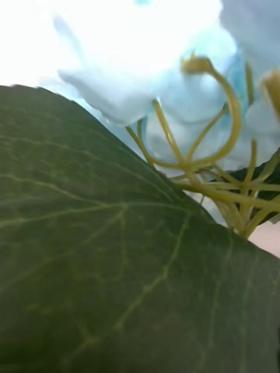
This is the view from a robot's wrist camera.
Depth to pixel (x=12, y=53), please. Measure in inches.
4.6
